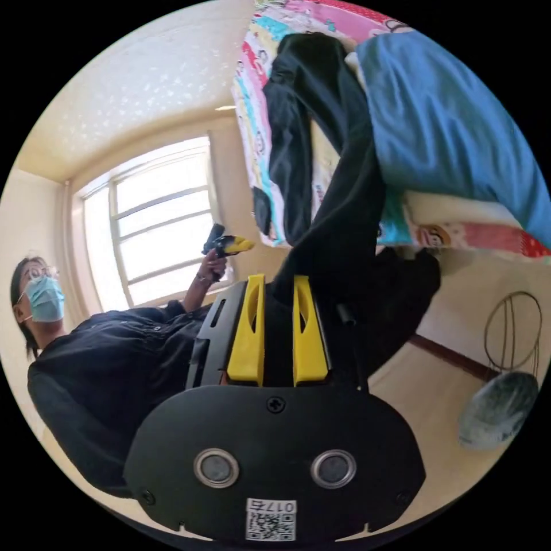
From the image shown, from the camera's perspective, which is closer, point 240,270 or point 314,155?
point 314,155

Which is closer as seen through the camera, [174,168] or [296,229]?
[296,229]

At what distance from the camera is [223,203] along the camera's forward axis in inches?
60.88

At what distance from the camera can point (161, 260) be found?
65.94 inches

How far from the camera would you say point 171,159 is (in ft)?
4.802

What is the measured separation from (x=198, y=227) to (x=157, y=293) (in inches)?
38.02

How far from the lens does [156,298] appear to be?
1.698m

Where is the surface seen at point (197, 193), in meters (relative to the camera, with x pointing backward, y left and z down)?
(-1.622, 0.902, -1.043)

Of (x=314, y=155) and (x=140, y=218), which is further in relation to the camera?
(x=140, y=218)

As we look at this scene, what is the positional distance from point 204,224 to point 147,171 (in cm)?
117.2

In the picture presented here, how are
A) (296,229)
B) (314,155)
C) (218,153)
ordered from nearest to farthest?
(314,155) < (296,229) < (218,153)

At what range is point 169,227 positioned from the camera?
161.9 cm

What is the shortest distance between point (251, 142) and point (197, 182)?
107.6cm

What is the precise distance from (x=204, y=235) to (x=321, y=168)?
1.670 m

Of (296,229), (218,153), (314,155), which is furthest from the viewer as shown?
(218,153)

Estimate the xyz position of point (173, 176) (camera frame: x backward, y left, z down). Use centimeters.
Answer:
(-151.8, 123.7, -130.5)

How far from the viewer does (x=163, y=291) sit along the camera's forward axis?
1739 mm

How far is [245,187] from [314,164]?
136.7 cm

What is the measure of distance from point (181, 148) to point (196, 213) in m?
0.914

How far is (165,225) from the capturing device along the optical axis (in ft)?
5.246

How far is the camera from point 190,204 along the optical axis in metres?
1.629

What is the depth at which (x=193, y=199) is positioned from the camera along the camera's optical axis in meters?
1.623

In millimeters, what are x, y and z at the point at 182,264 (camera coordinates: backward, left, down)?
(-1743, 1081, -209)
